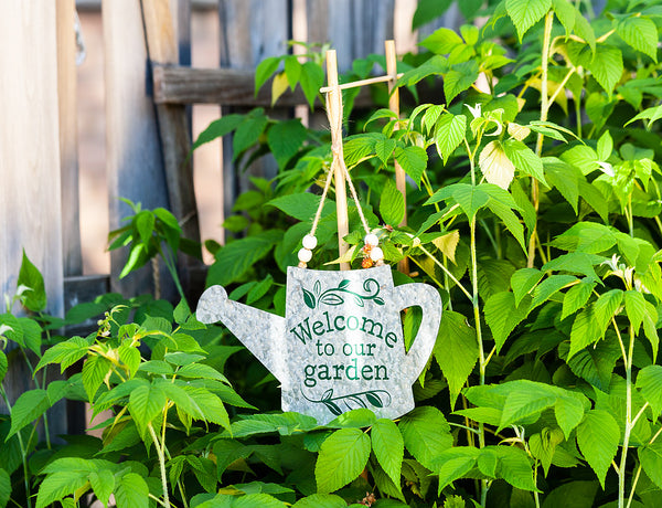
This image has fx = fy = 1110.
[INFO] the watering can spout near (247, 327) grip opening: 0.04 metres
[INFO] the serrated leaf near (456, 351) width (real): 0.05 metres
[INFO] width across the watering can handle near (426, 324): 0.05 metres
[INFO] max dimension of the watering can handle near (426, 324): 0.11 metres
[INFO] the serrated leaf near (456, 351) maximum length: 0.11 metres
